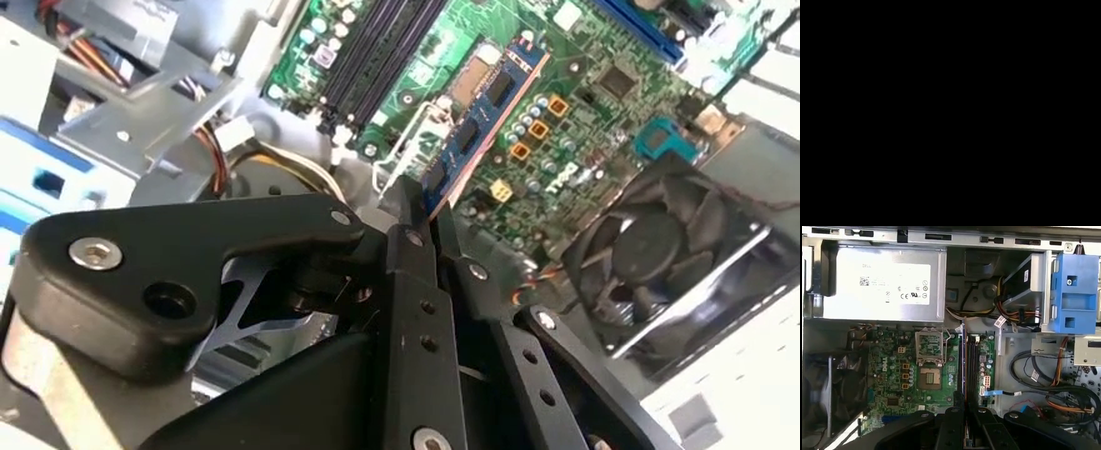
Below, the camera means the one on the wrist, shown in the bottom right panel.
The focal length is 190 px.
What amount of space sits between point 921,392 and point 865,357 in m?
0.121

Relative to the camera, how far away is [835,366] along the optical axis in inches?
8.03

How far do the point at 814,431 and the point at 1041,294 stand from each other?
29.8 centimetres

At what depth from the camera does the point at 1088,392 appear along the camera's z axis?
0.289 metres

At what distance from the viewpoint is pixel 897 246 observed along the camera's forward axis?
0.194m

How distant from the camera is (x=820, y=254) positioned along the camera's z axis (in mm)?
181

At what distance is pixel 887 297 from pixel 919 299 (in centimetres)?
3.4

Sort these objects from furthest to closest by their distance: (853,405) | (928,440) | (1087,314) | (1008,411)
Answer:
(1008,411)
(853,405)
(1087,314)
(928,440)

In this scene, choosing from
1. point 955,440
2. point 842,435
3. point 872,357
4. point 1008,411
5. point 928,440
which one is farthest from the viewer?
point 1008,411

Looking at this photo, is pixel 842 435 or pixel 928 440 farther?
pixel 842 435

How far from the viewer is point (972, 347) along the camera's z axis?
0.334 metres

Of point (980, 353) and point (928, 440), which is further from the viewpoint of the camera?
point (980, 353)

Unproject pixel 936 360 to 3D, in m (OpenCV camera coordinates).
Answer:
(-0.027, 0.037, 0.336)

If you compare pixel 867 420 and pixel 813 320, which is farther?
pixel 867 420

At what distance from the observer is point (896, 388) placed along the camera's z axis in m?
0.340

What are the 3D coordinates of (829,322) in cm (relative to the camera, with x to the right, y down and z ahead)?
(-14.9, -2.1, 22.4)

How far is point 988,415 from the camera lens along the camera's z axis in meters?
0.112

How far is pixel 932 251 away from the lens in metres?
0.195

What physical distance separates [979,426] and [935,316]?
0.126m

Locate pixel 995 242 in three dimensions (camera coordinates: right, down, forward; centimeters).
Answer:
(4.5, -10.0, 18.7)

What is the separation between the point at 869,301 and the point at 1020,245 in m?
0.168

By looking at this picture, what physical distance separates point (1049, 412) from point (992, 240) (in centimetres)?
30.2

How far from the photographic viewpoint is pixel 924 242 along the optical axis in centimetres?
18.5
